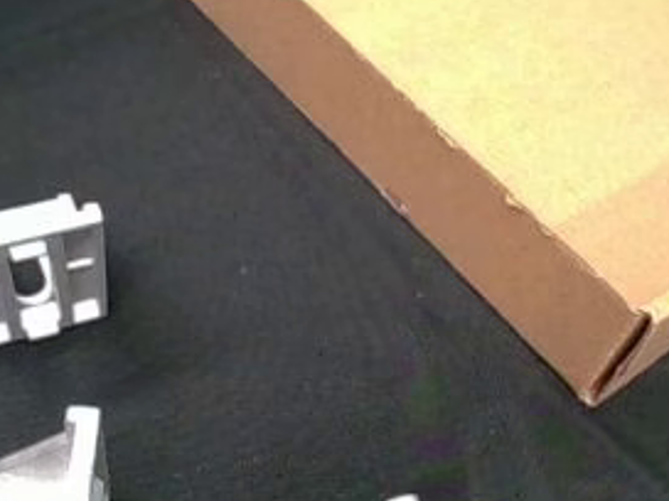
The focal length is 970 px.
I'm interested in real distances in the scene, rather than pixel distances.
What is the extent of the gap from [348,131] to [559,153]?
2.76 inches

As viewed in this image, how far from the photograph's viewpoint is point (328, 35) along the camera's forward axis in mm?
273

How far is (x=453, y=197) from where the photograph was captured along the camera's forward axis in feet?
0.85

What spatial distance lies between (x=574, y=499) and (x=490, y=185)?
0.08m

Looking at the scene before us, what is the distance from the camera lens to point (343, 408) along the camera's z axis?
9.52 inches

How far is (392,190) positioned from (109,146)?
83mm

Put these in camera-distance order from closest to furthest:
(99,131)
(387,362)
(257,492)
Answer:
(257,492)
(387,362)
(99,131)

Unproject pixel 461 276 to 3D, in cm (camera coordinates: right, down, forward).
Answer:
(3.5, 0.7, 27.3)

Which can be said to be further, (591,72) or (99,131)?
(591,72)

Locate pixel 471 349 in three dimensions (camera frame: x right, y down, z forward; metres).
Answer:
(0.036, 0.027, 0.259)

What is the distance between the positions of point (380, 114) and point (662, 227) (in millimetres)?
95

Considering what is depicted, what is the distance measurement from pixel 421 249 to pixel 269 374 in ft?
0.20

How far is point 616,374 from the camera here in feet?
0.79

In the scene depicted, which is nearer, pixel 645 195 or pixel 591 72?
pixel 645 195

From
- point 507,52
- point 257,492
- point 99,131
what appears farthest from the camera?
point 507,52

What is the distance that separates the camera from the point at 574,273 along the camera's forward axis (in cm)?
23.6

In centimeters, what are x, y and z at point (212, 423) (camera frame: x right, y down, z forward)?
(-3.0, 4.2, 23.4)

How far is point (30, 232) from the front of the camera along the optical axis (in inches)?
8.27

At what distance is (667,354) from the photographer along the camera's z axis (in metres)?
0.27

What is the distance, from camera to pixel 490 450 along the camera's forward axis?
0.792 feet

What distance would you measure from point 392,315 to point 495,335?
0.03 m

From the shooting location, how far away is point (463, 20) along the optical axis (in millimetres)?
339
